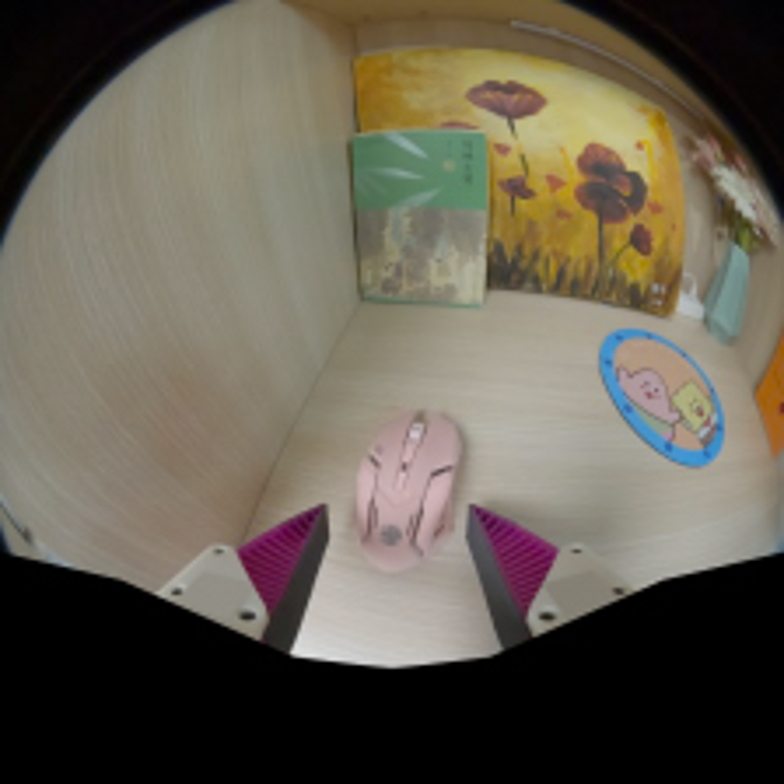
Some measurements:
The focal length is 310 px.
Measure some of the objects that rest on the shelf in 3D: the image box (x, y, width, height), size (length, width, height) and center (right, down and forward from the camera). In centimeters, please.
1. pink computer mouse: [357, 413, 105, 161]; [11.6, 6.2, 3.9]; [1.2, 6.6, 20.2] cm

